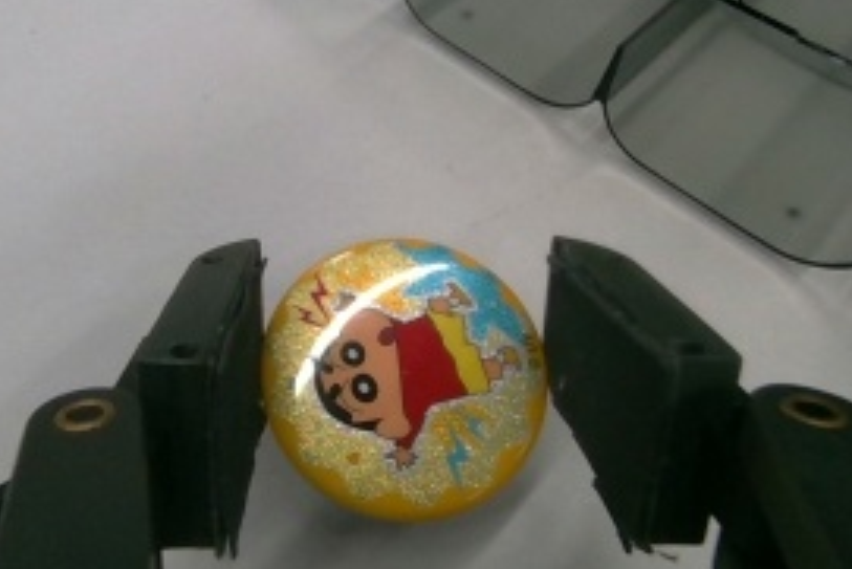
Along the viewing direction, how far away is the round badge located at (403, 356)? Roughly 8.9 cm
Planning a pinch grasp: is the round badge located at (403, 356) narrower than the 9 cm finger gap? Yes
